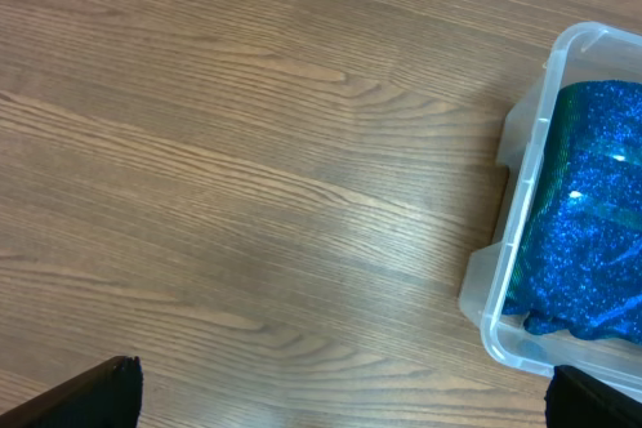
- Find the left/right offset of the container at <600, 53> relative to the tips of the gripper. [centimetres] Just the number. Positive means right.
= 21.0
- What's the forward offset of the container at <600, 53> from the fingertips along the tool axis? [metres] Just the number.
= 0.299
